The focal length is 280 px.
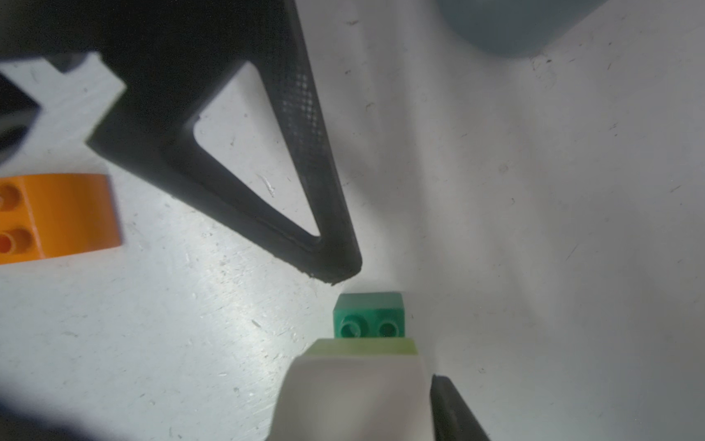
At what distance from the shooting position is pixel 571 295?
0.145 meters

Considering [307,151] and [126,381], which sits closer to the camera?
[307,151]

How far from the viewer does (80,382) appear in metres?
0.134

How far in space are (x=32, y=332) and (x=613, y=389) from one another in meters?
0.301

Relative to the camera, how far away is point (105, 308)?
131mm

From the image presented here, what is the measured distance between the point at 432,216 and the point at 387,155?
35mm

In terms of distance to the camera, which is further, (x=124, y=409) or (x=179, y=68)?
(x=124, y=409)

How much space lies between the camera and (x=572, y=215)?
5.55 inches

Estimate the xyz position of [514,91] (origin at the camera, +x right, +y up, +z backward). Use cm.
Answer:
(7.7, 5.7, -13.4)

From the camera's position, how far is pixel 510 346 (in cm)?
14.5

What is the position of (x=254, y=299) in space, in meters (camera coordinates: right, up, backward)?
(-0.048, -0.037, -0.136)

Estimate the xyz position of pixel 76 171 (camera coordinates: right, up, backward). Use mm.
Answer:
(-127, 21, -126)

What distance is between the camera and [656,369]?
0.151 m

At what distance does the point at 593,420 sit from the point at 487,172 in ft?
0.471

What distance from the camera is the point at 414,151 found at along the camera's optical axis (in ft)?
0.438

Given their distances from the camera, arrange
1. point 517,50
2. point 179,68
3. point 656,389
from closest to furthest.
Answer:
point 179,68, point 517,50, point 656,389

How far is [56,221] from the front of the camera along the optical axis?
0.371 ft

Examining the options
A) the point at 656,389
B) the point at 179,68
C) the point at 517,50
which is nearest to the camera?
the point at 179,68

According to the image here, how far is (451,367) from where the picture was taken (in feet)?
0.475

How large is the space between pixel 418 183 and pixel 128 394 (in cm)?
17.6

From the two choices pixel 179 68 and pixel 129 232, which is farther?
pixel 129 232

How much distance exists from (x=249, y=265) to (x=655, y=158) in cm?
20.9

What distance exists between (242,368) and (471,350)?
0.119 meters
